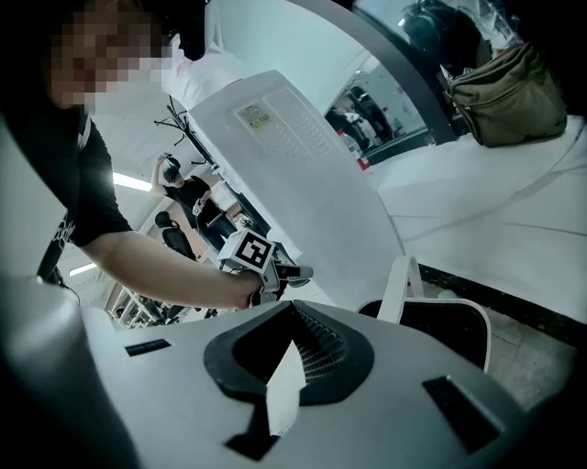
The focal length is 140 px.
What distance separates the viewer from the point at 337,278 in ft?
1.13

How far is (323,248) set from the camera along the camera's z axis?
1.063ft

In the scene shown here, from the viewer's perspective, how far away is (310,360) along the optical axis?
0.254 feet

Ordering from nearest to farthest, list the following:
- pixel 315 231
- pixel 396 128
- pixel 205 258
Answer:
1. pixel 315 231
2. pixel 396 128
3. pixel 205 258

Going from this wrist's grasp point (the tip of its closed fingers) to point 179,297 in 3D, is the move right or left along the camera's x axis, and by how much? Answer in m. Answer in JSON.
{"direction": "left", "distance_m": 0.167}

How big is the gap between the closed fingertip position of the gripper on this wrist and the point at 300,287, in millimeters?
849

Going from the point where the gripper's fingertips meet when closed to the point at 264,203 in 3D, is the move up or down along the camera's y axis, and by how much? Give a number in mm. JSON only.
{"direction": "up", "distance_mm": 114}

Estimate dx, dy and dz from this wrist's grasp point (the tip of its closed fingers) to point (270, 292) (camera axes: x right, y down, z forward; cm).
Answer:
(-3.3, 5.5, 13.2)

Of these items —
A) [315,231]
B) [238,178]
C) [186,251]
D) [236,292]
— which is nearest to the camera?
[236,292]

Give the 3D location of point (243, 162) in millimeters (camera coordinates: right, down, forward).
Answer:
(-100, -145, 258)

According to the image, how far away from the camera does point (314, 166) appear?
0.973 ft

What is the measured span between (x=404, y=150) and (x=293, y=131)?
449 millimetres

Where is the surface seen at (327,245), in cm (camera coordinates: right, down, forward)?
(8.5, 2.8, 32.6)

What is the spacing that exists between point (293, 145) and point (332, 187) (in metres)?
0.13

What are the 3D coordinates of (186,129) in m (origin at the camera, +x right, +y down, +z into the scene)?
(-0.733, -0.722, 0.687)

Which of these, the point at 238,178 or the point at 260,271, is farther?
the point at 238,178

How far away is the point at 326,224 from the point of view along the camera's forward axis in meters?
0.32

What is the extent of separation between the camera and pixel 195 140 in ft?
2.39

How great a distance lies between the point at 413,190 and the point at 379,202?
0.344ft

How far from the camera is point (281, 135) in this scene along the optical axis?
26.9cm

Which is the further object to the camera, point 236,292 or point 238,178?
point 238,178

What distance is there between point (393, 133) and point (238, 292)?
38.86 inches

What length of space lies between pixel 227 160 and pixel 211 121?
0.10m

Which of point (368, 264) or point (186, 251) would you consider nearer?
point (368, 264)

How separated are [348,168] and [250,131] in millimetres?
245

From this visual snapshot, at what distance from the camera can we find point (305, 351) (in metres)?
0.08

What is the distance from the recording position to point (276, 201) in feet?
0.93
